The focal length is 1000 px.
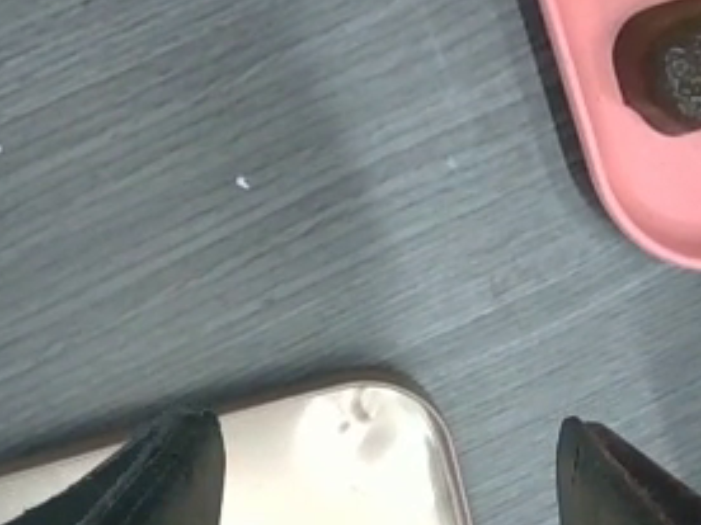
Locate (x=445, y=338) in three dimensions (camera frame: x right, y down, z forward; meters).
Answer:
(0.024, 0.019, 0.248)

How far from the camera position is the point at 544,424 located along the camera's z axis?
0.25m

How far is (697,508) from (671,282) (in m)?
0.16

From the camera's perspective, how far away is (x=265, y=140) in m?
0.23

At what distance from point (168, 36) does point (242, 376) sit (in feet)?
0.27

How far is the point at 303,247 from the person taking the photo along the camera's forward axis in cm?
24.0

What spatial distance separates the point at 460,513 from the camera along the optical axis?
0.26 meters

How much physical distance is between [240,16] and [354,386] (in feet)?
0.30

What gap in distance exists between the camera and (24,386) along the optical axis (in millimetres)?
241

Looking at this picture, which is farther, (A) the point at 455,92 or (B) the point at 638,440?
(B) the point at 638,440

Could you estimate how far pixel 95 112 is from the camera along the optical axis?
0.756 ft

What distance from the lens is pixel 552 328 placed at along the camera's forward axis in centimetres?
24.9

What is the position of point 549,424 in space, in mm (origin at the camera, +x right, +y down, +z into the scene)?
(52, 42, 255)

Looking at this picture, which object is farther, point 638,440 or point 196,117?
point 638,440

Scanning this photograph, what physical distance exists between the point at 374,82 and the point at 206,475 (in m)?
0.12

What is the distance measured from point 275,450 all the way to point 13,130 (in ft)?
0.32

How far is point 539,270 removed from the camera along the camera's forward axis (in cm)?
24.6

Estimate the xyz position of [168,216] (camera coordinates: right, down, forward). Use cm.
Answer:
(-4.2, -1.0, 23.6)

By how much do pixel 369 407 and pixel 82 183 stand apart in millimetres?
87

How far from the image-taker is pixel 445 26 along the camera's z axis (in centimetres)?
23.3
